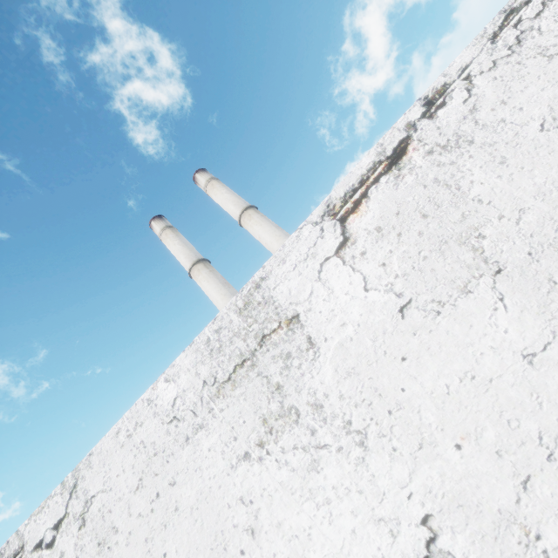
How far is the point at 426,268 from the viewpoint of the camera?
1.68 meters

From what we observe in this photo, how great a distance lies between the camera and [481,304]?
154 centimetres

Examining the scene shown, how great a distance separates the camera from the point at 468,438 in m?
1.38

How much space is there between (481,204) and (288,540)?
86.7 inches

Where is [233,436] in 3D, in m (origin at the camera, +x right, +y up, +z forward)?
(-0.29, -0.98, 1.74)

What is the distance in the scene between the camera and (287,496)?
5.10 ft

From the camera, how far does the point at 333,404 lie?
1620 mm

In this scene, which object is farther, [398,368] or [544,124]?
[544,124]

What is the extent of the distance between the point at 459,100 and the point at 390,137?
50 cm

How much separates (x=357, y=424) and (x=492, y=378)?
0.73m

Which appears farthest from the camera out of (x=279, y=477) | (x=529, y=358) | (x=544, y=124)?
(x=544, y=124)

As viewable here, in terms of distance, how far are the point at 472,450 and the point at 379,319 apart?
29.7 inches

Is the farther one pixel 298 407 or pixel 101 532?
pixel 101 532

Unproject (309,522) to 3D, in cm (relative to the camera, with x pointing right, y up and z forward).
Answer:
(16, -130, 149)

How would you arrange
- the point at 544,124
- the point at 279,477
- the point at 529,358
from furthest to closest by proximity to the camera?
the point at 544,124
the point at 279,477
the point at 529,358

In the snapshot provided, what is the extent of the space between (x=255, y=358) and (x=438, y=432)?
1.09 m

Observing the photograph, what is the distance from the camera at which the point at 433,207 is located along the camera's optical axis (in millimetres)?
1778

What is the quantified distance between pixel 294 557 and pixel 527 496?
116 centimetres

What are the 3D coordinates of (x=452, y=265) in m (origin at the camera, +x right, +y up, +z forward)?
(1.02, 0.08, 1.64)

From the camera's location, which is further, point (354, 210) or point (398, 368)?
point (354, 210)

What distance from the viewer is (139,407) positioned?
2.01 metres

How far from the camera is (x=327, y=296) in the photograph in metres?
1.82

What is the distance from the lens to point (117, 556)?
1746 mm
